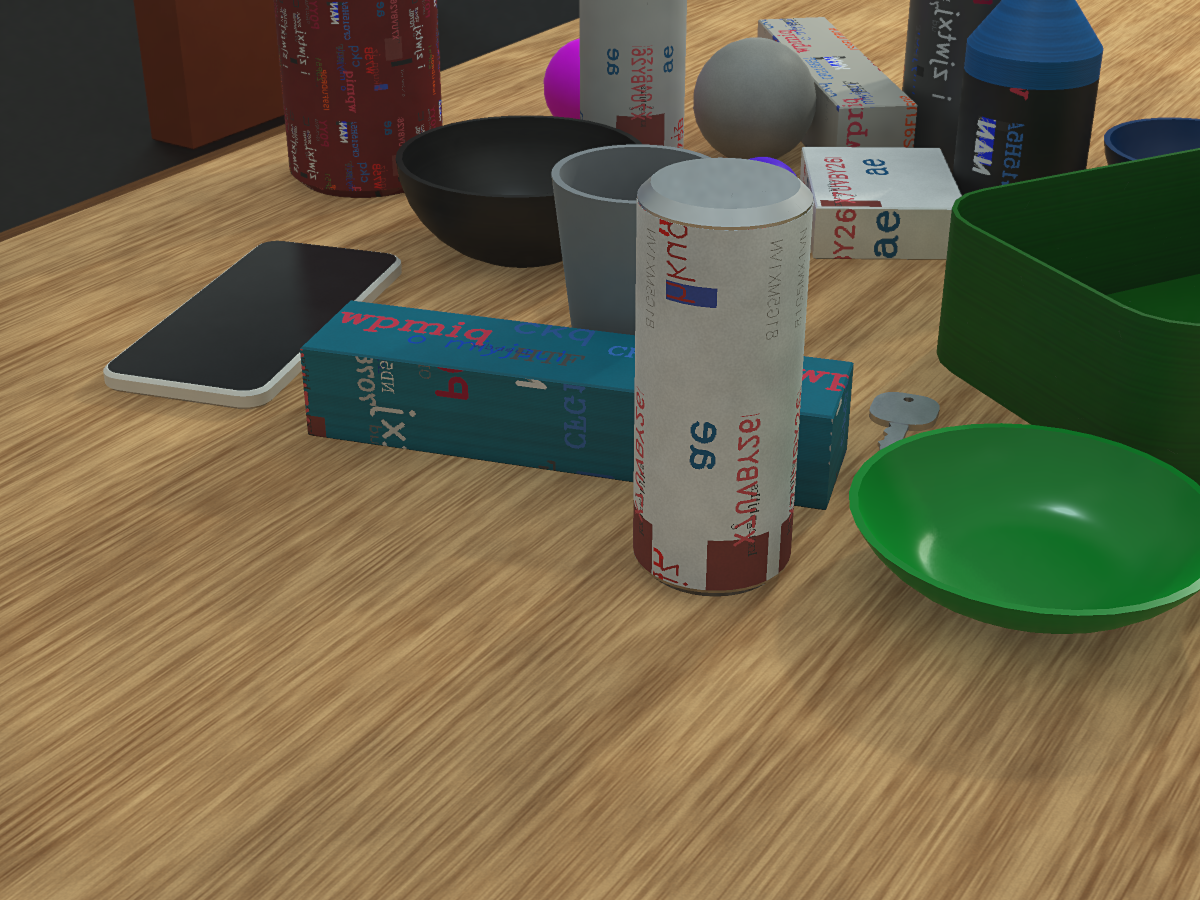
the bowl @ (1032, 526) z-depth (centimeters) = 57.9
Distance (the ball @ (754, 99), the can @ (718, 371)) (centimeters) = 40.9
distance from camera to the ball @ (754, 99) (centimeters) = 87.8
